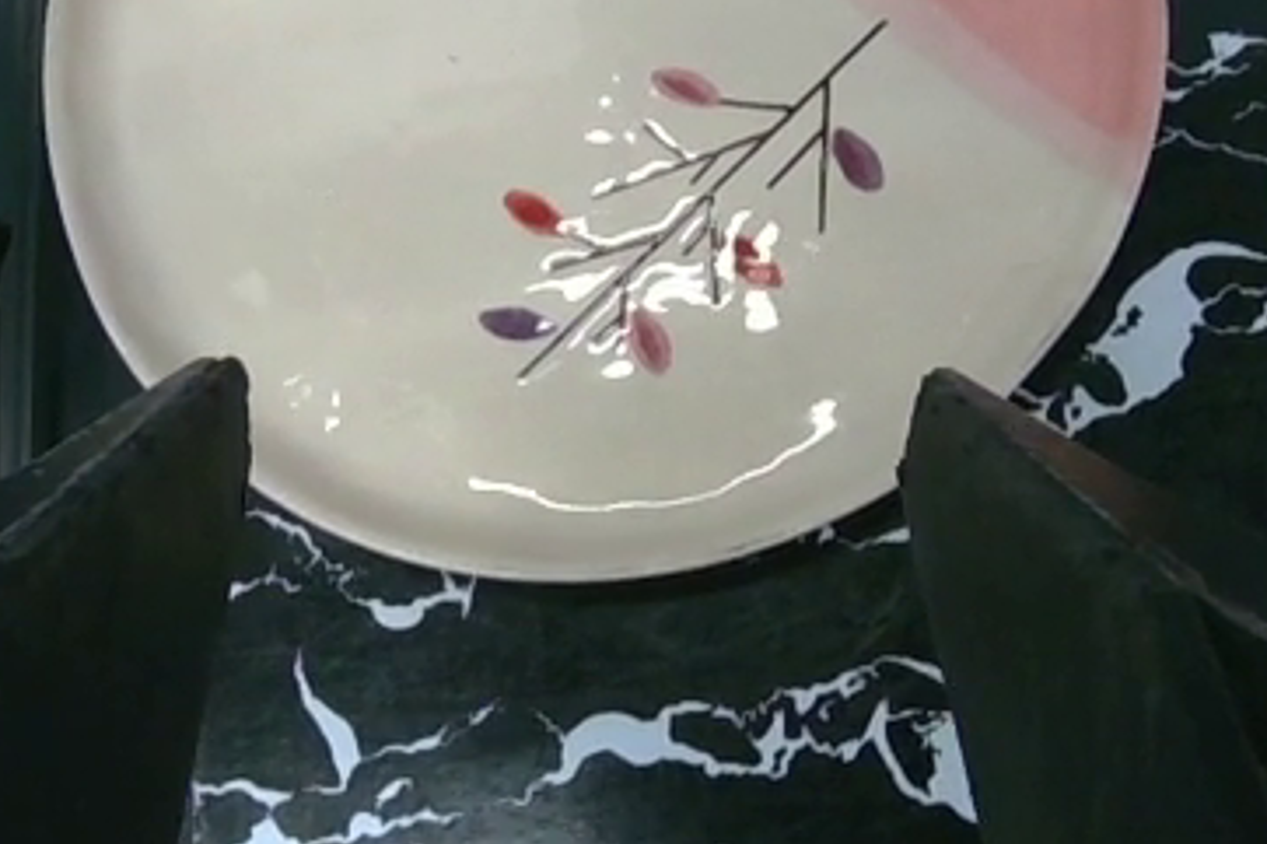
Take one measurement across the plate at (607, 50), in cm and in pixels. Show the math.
True span: about 21.1 cm
Edges: (47, 59), (1163, 59)
Span in pixels = 1163 - 47 = 1116 px
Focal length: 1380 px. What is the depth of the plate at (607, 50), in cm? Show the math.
Depth = focal length * true span / span in pixels = 1380 * 21.1 / 1116 = 26.1 cm
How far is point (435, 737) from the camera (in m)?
0.235
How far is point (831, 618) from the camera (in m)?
0.231
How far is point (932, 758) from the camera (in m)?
0.223
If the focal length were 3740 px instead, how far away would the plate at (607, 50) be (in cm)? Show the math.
Depth = focal length * true span / span in pixels = 3740 * 21.1 / 1116 = 70.7 cm
